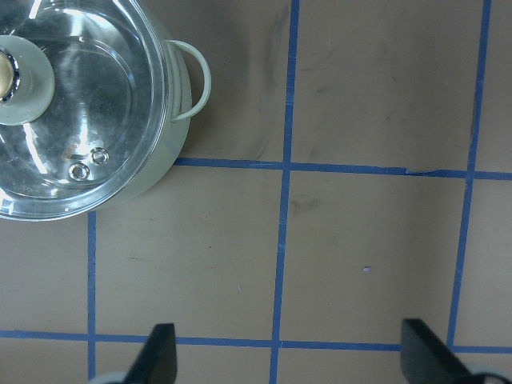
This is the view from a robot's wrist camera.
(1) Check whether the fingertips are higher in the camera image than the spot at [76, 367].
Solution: yes
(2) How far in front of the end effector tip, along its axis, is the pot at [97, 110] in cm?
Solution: 20.6
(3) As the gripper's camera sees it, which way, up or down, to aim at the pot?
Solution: up
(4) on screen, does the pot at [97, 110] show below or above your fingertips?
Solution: above
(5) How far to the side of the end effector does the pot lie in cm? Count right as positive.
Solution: -16.7
